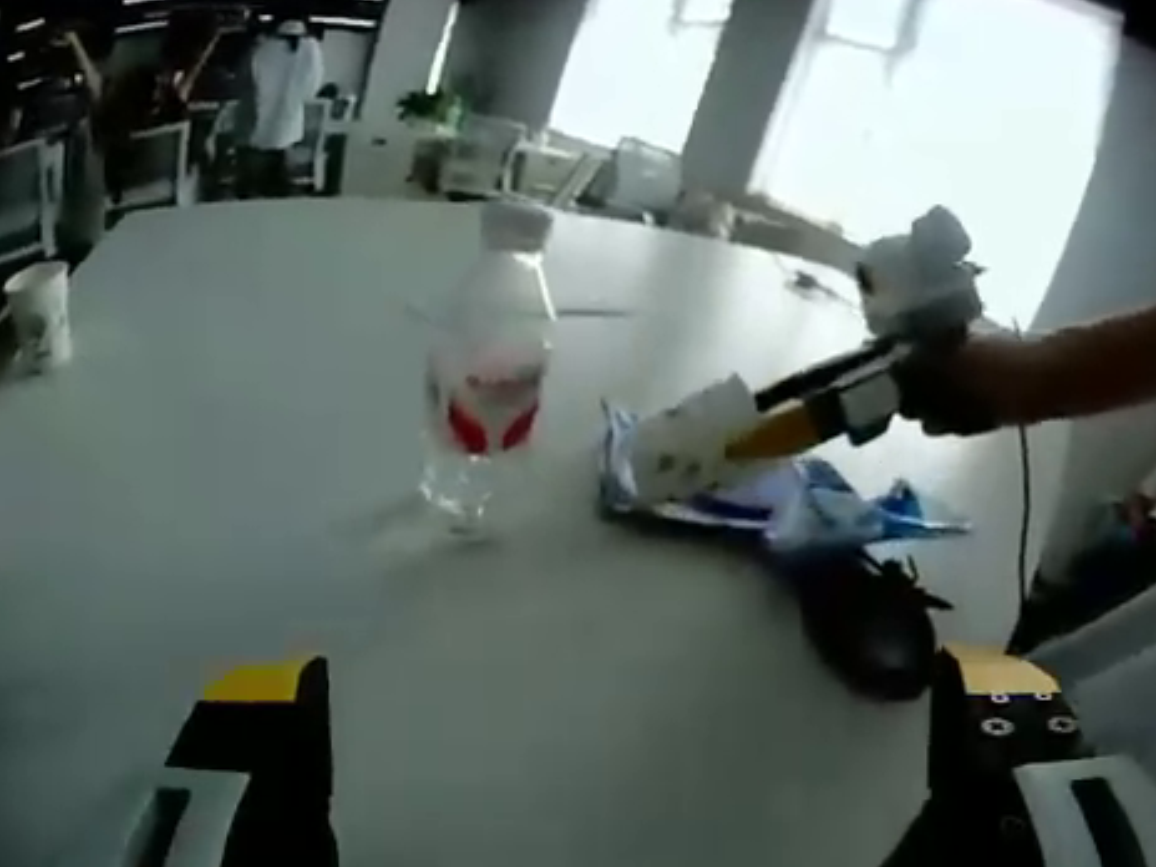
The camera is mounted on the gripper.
<question>How wide does the bottle at pixel (494, 327) measure, in centimeters? Round it.</question>
<answer>5</answer>
<question>camera to the bottle at pixel (494, 327) distance pls
[centimeters] Round it.</question>
<answer>22</answer>
